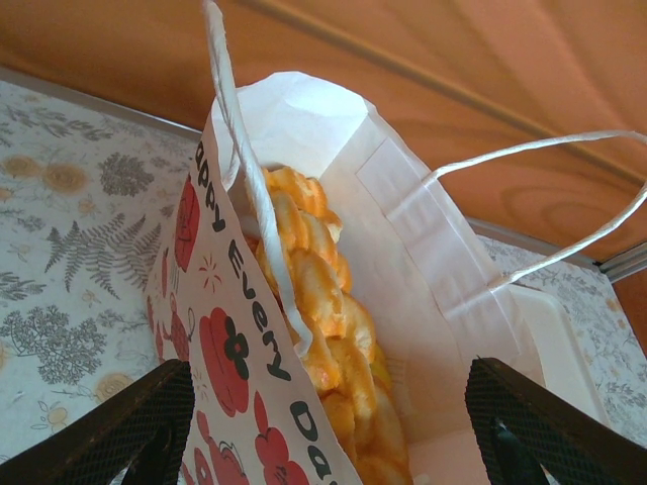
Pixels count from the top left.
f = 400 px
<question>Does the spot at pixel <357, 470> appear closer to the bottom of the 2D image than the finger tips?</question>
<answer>Yep.</answer>
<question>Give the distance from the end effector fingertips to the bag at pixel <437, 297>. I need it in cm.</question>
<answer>Roughly 17.7 centimetres.</answer>
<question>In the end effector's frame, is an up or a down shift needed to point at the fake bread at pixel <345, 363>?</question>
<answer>Down.</answer>
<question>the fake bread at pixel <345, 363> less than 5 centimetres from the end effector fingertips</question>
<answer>Nope.</answer>
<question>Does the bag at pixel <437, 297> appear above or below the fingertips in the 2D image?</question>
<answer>Above.</answer>
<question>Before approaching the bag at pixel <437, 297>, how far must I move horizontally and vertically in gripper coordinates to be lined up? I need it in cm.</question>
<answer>Right 7.0 centimetres, down 7.5 centimetres.</answer>
